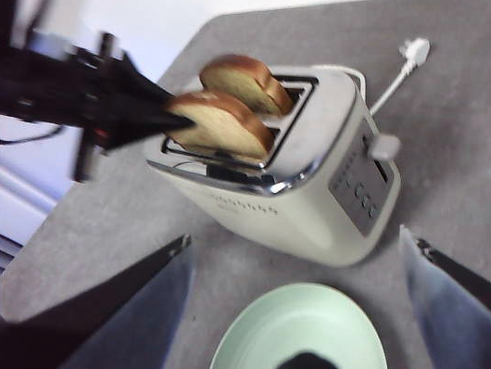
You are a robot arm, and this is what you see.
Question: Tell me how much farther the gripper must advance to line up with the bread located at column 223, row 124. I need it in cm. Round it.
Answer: approx. 25 cm

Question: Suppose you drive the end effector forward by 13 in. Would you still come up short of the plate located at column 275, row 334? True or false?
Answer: false

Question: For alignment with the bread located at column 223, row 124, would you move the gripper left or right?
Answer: left

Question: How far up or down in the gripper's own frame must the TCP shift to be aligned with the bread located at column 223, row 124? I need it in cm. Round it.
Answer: down 3 cm

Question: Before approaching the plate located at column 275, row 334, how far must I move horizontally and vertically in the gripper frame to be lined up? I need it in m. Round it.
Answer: left 0.03 m; down 0.27 m

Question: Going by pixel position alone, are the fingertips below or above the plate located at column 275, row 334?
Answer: above

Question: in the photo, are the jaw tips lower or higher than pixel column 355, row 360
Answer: higher

